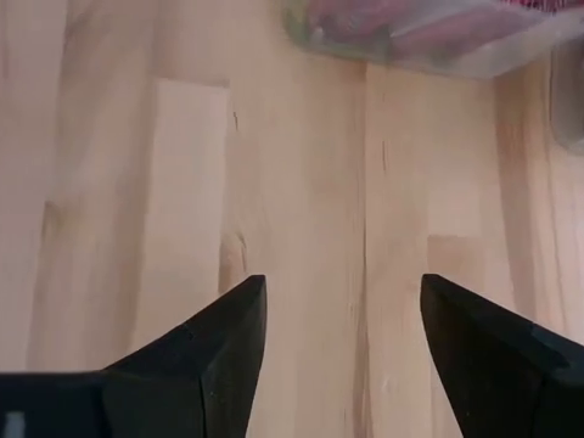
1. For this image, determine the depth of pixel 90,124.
0.222 m.
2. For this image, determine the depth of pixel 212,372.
0.064 m.
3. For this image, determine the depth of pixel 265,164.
0.243 m.
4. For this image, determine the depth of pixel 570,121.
0.316 m.
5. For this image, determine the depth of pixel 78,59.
0.226 m.
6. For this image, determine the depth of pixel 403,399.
0.242 m.
